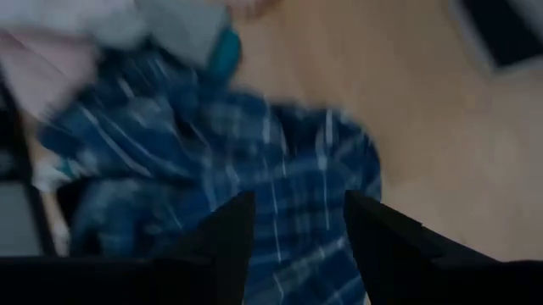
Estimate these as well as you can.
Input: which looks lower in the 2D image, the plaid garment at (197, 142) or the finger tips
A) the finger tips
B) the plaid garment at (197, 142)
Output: A
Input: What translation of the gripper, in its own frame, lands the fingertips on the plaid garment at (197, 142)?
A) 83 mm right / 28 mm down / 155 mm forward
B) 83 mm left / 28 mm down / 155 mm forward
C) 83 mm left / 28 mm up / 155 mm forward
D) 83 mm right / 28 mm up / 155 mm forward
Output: B
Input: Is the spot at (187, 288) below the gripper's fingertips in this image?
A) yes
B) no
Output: A
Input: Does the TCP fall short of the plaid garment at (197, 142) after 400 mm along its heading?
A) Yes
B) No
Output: B
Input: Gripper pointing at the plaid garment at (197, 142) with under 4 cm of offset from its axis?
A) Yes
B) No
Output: B
